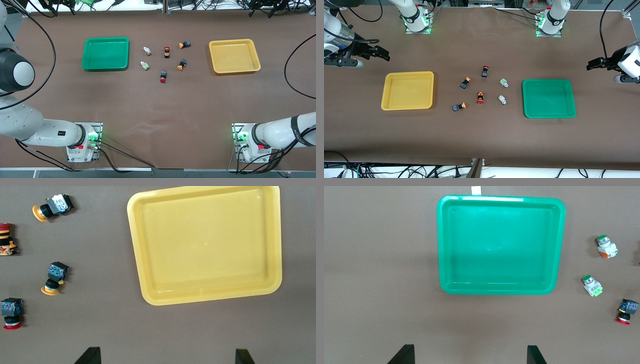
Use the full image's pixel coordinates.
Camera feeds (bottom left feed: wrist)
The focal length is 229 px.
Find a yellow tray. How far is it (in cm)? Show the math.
Pixel: (208, 240)
Endpoints: (134, 250), (281, 233)
Size in the image = √((281 − 134)² + (250 − 233)²) = 148 px
True size ≈ 33.3 cm
Depth = focal length × true size ÷ size in the image = 229 × 33.3 ÷ 148 = 51.5 cm
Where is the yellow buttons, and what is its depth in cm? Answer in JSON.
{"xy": [52, 206], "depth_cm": 50.8}
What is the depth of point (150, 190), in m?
0.52
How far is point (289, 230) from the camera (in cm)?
52.7
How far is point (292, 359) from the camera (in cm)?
60.7
